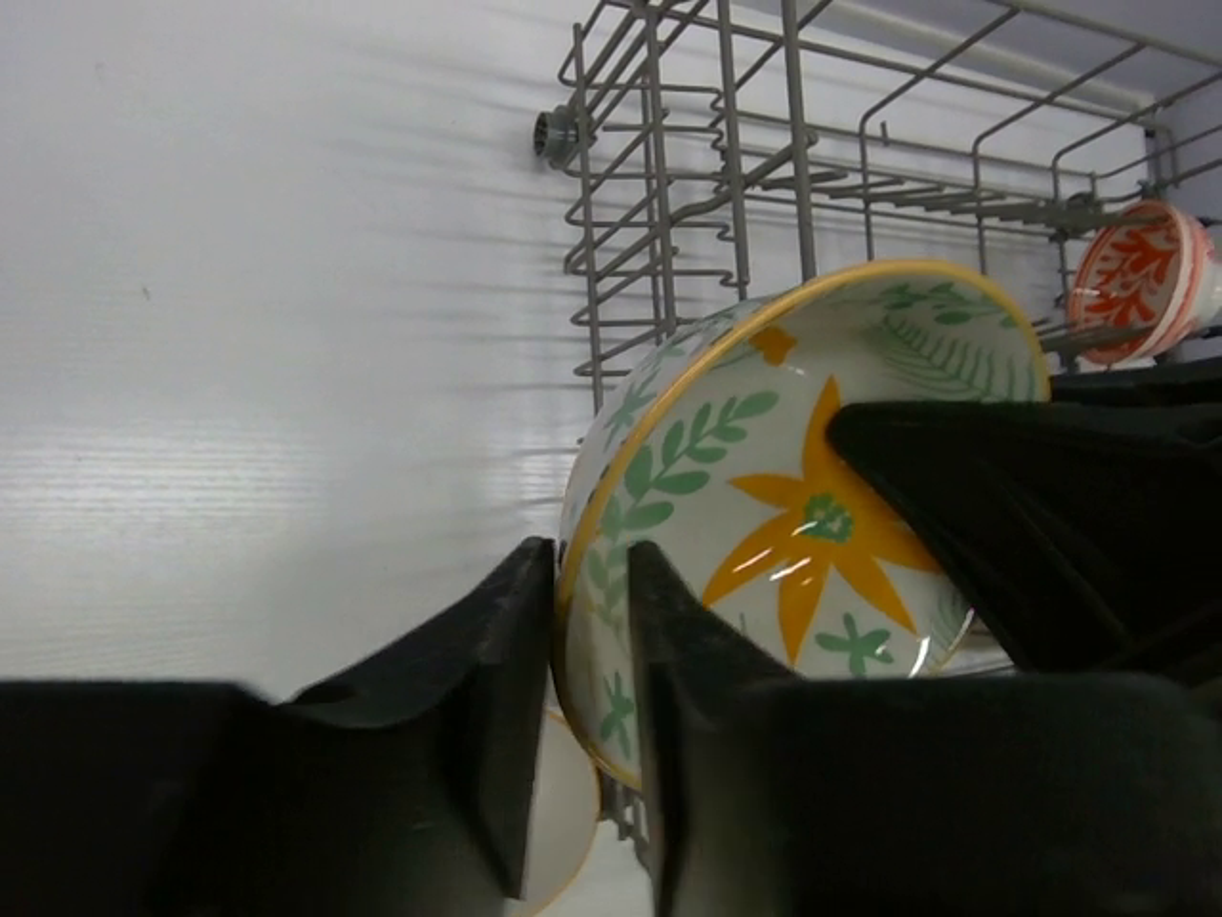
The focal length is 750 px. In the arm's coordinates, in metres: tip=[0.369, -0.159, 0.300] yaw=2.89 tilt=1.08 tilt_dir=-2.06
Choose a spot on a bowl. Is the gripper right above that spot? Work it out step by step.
Bowl: pixel (707, 459)
Spot straight below the gripper: (398, 566)
Error right in the image ≈ 0.037 m
Error up in the image ≈ 0.022 m
Image right, in the arm's axes = (cos(yaw), sin(yaw)) = (cos(2.89), sin(2.89)) = (-0.969, 0.249)
Image up, in the arm's axes = (-sin(yaw), cos(yaw)) = (-0.249, -0.969)
Move = error right * image right + error up * image up = 0.037 * (-0.969, 0.249) + 0.022 * (-0.249, -0.969) = (-0.041, -0.012) m
New position = tip + move = (0.369, -0.159) + (-0.041, -0.012) = (0.328, -0.171) m
Length of the move = sqrt((-0.041)^2 + (-0.012)^2) = 0.043 m
Lined up (within 0.02 m)? 0.043 >= 0.02, so no
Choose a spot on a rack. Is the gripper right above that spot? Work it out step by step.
Rack: pixel (684, 163)
Spot straight below the gripper: (398, 566)
Error right in the image ≈ 0.170 m
Error up in the image ≈ 0.263 m
Image right, in the arm's axes = (cos(yaw), sin(yaw)) = (cos(2.89), sin(2.89)) = (-0.969, 0.249)
Image up, in the arm's axes = (-sin(yaw), cos(yaw)) = (-0.249, -0.969)
Move = error right * image right + error up * image up = 0.170 * (-0.969, 0.249) + 0.263 * (-0.249, -0.969) = (-0.230, -0.213) m
New position = tip + move = (0.369, -0.159) + (-0.230, -0.213) = (0.139, -0.372) m
Length of the move = sqrt((-0.230)^2 + (-0.213)^2) = 0.313 m
Lined up (within 0.02 m)? 0.313 >= 0.02, so no
